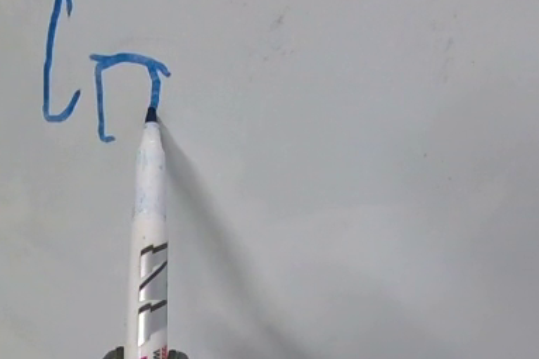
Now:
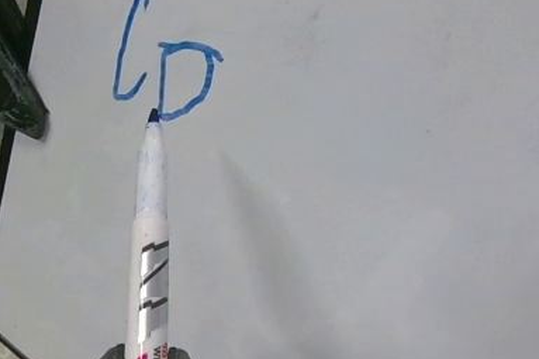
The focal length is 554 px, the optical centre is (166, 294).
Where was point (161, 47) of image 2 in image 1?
[93, 60]
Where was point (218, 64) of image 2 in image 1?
[165, 79]
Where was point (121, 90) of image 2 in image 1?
[53, 111]
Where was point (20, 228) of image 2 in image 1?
out of view
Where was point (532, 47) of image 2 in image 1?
out of view
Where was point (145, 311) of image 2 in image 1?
moved
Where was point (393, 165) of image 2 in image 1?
[385, 196]
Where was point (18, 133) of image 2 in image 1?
out of view
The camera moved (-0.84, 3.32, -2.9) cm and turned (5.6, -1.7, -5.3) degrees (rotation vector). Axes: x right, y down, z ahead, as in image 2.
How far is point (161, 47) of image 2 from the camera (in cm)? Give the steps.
Match in image 1: (93, 60)
Lens distortion: small
Corrected for the turn = (93, 60) rotated by (-5.6, 1.7, 5.3) degrees = (131, 117)
Shift in y = 117 - 47 = 70 px
Pixels from centre = 117 - 294 = -177 px
Depth = (focal length · move down - pixels from centre · move ahead) / shift = (554 · 3.32 - (-177) · (-2.9)) / 70 = (1839.28 - 513.3) / 70 = 1325.98 / 70 = 18.9 cm
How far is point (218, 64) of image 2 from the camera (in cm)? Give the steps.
Match in image 1: (165, 79)
Lens distortion: small
Corrected for the turn = (165, 79) rotated by (-5.6, 1.7, 5.3) degrees = (198, 141)
Shift in y = 141 - 64 = 77 px
Pixels from centre = 141 - 294 = -153 px
Depth = (focal length · move down - pixels from centre · move ahead) / shift = (554 · 3.32 - (-153) · (-2.9)) / 77 = (1839.28 - 443.7) / 77 = 1395.58 / 77 = 18.1 cm
